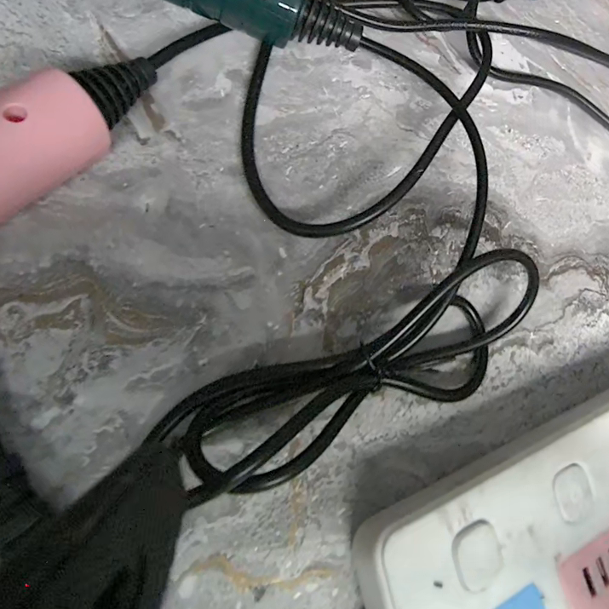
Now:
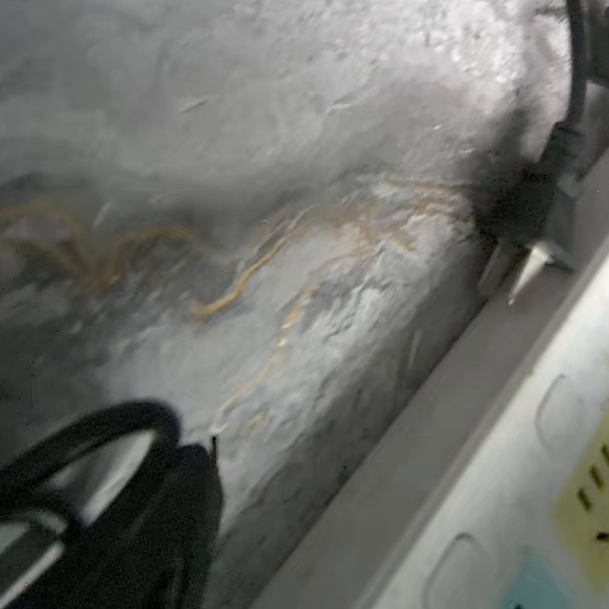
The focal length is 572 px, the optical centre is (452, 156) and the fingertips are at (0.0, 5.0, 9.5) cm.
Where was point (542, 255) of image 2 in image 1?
out of view
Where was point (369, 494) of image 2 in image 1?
[590, 403]
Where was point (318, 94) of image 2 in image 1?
[589, 214]
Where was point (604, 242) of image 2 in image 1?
out of view
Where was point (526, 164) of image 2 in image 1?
out of view
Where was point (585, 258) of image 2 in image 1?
out of view
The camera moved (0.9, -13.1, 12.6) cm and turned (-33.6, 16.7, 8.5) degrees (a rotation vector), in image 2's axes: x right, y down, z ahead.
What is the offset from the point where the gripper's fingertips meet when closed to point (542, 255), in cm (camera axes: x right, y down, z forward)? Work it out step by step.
Match in image 1: out of view, so can't triangulate
Depth ≈ 15.3 cm
Right of the camera = (x − centre x) × depth ÷ focal length = (542 − 452) × 15.3 ÷ 572 = 2.4 cm
Down from the camera = (y − centre y) × depth ÷ focal length = (255 − 156) × 15.3 ÷ 572 = 2.6 cm
From the fingertips = (right, down, depth) − fingertips = (2.4, 2.6, 15.3) − (0.0, 5.0, 9.5) = (2.4, -2.4, 5.8) cm
Between the fingers? no
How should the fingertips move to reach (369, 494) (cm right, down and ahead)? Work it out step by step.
Match in image 1: (590, 403)
Lens distortion: small
With the camera's turn undone = (590, 403) rotated by (33.6, -16.7, -8.5) degrees = (421, 41)
Parallax in y = 41 − 494 = -453 px
Pixels from centre = 41 − 156 = -115 px
Depth = (focal length × move down − pixels from centre × move ahead) ÷ parallax = (572 × (-13.1) − (-115) × 12.6) ÷ (-453) = (-7493.2 − (-1449)) ÷ (-453) = -6044.2 ÷ (-453) = 13.3 cm
Right of the camera ≈ -1.9 cm
Down from the camera ≈ 7.4 cm
From the fingertips = (right, down, depth) − fingertips = (-1.9, 7.4, 13.3) − (0.0, 5.0, 9.5) = (-1.9, 2.4, 3.8) cm
Between the fingers? no
